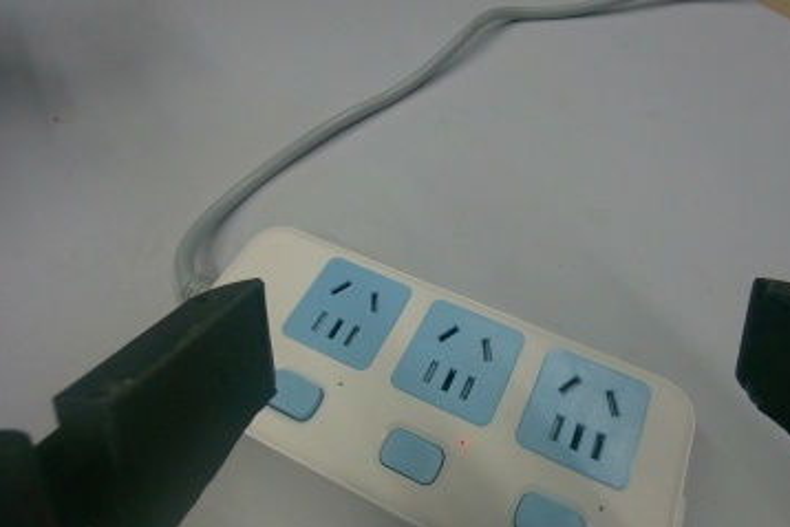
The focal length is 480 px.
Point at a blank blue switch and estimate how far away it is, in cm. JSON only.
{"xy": [411, 455], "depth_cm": 13.8}
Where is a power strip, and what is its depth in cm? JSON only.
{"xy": [488, 426], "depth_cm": 14.2}
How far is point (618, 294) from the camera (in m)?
0.199
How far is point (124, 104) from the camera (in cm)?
26.6
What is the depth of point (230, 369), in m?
0.077
